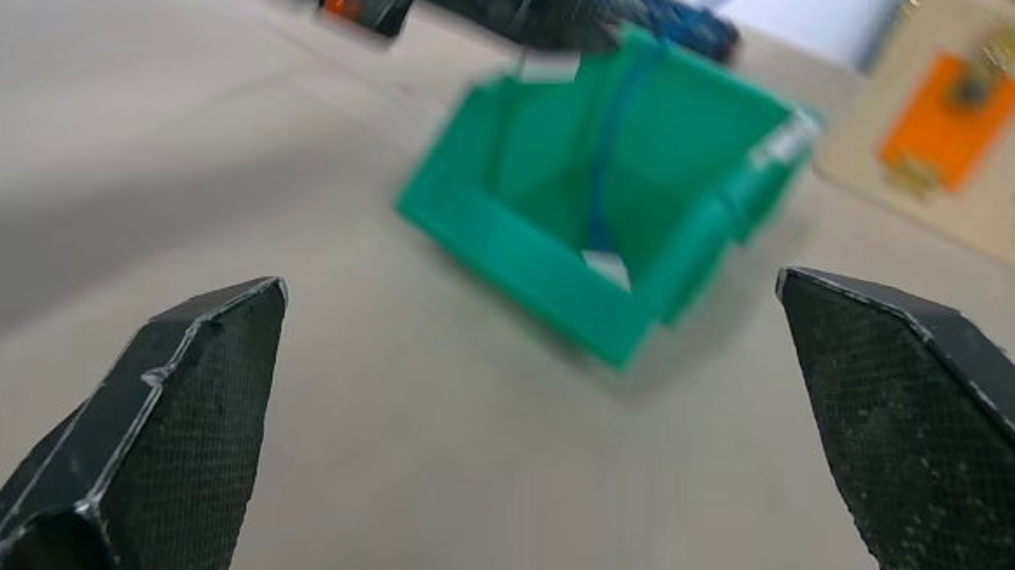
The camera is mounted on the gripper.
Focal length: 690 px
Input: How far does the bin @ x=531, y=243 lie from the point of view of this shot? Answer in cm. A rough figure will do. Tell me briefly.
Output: Approximately 28 cm.
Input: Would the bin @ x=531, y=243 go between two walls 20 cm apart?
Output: Yes.
